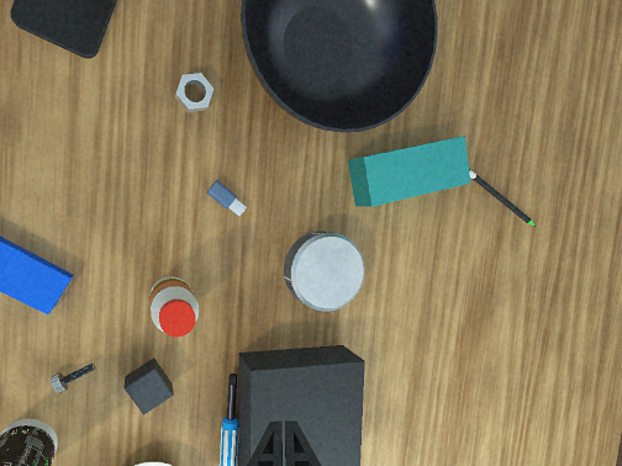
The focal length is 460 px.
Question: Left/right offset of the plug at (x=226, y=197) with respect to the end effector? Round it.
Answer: Left: 5 centimeters.

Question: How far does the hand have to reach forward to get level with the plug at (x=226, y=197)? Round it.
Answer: 37 centimeters.

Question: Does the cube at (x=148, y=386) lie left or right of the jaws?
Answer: Left.

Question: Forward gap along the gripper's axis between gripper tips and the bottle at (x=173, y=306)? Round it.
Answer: 24 centimeters.

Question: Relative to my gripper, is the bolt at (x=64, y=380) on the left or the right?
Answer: Left.

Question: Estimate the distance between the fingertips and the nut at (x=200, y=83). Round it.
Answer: 41 centimeters.

